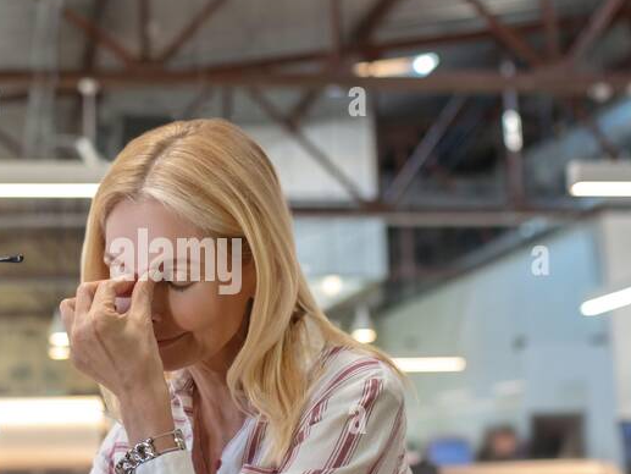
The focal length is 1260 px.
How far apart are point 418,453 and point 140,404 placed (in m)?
7.01

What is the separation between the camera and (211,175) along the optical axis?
1.42 m

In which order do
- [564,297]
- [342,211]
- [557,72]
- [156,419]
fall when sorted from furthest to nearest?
[564,297] > [342,211] > [557,72] > [156,419]

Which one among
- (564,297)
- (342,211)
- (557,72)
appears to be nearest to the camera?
(557,72)

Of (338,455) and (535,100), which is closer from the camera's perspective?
(338,455)

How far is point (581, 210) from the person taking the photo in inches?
448

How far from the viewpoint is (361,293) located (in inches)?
532

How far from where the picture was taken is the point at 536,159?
13.2 m

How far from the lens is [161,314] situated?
1402mm

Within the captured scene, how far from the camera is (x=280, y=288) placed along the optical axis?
4.75ft

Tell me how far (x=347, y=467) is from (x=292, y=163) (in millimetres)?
10854

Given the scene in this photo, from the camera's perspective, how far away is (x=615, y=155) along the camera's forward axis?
10631mm

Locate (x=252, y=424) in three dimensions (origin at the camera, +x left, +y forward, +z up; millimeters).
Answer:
(73, 1448, -216)

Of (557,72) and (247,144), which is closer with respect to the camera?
(247,144)

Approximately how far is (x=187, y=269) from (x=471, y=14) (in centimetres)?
986

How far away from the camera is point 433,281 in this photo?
14.0m

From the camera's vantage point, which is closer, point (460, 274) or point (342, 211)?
point (342, 211)

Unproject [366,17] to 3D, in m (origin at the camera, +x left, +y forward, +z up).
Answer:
(-0.40, 10.44, 1.76)

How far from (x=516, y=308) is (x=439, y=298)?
55.0 inches

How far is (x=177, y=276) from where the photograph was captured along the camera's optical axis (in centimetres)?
140

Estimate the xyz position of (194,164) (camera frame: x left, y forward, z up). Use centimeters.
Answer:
(14, 143, 8)

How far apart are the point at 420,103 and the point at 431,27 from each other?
7.95ft

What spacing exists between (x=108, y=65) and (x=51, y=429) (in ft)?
20.1
